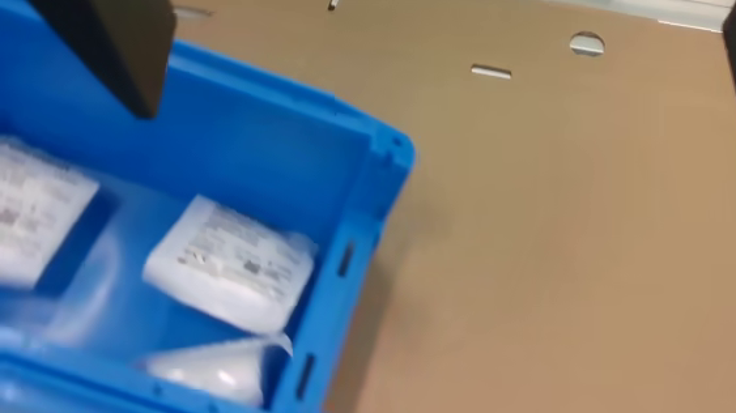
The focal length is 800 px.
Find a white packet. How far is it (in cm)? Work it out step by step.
Position in the image: (228, 267)
Endpoints: (166, 235), (300, 294)
Apparent size = √((300 − 166)² + (294 − 235)²) = 146 px
Real size ≈ 7.2 cm
Depth = focal length × real size ÷ apparent size = 800 × 7.2 ÷ 146 = 39.5 cm
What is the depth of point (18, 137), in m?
0.43
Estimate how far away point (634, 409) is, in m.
0.41
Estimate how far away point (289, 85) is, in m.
0.36
